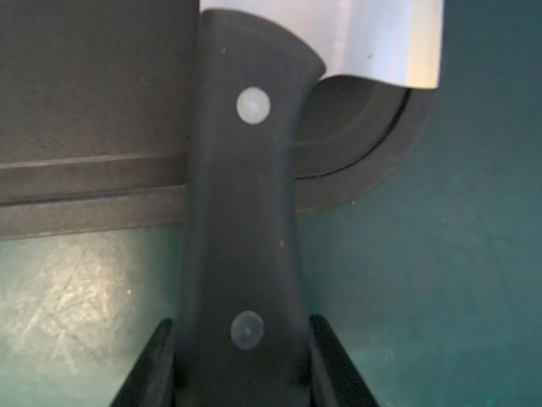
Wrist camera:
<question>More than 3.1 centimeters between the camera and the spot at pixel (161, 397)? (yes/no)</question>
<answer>Yes.</answer>
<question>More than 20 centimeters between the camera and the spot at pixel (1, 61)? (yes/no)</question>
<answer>No.</answer>
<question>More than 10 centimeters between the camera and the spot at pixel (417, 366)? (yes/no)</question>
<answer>Yes.</answer>
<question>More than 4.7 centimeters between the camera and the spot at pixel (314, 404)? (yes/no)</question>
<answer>Yes.</answer>
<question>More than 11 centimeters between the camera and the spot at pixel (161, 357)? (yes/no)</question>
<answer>No.</answer>
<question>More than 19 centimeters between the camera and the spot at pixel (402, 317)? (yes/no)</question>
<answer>No.</answer>
